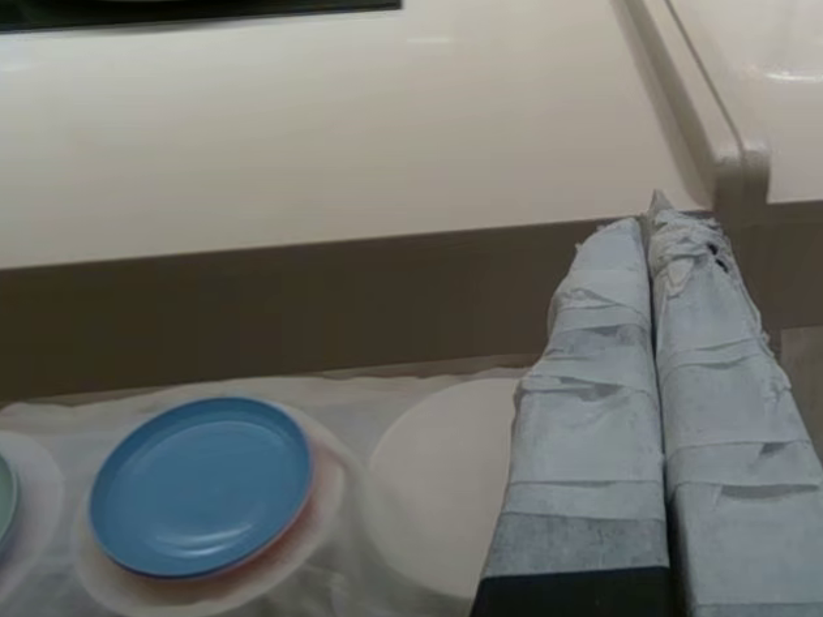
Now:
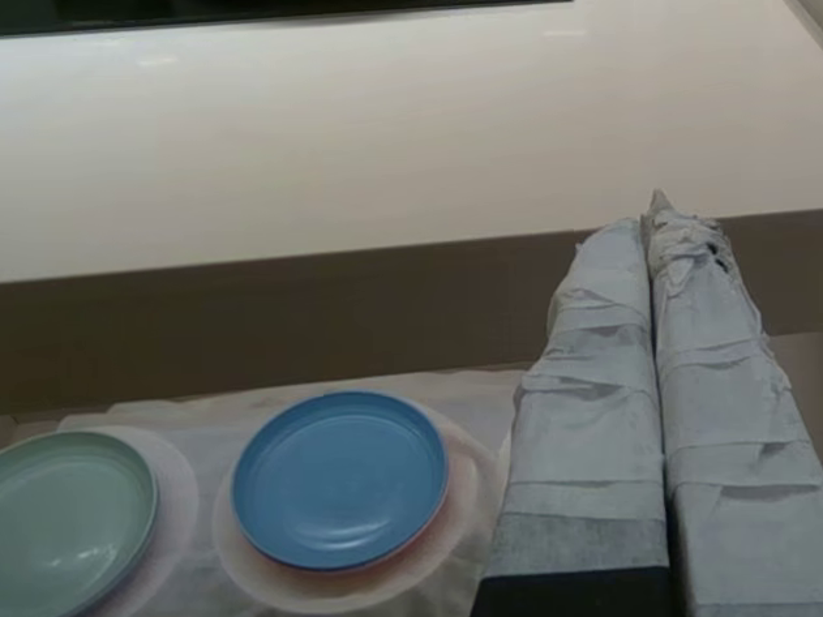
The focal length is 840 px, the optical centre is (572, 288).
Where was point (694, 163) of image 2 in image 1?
[457, 175]
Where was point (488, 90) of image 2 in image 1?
[279, 100]
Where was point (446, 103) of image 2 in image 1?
[233, 113]
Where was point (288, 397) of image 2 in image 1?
[170, 401]
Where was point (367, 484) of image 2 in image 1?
[229, 491]
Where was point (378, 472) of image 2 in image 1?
[243, 480]
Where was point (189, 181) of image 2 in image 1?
out of view
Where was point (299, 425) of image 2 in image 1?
[170, 432]
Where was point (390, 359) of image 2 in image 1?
[148, 370]
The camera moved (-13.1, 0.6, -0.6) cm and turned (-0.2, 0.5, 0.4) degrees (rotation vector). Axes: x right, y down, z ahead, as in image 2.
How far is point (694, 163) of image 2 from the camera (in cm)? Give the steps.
Match in image 1: (457, 175)
Lens distortion: small
Without the rotation = (457, 175) rotated by (0.2, -0.5, -0.4) degrees = (449, 173)
Shift in x = 449 - 694 = -245 px
Pixels from centre = 449 - 572 = -123 px
Depth = (focal length * move right - pixels from centre * move ahead) / shift = (840 * (-13.1) - (-123) * (-0.6)) / (-245) = (-11004 - 73.8) / (-245) = -11077.8 / (-245) = 45.2 cm
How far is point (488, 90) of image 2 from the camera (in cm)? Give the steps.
Match in image 1: (279, 100)
Lens distortion: small
Without the rotation = (279, 100) rotated by (0.2, -0.5, -0.4) degrees = (269, 98)
Shift in x = 269 - 488 = -219 px
Pixels from centre = 269 - 572 = -303 px
Depth = (focal length * move right - pixels from centre * move ahead) / shift = (840 * (-13.1) - (-303) * (-0.6)) / (-219) = (-11004 - 181.8) / (-219) = -11185.8 / (-219) = 51.1 cm
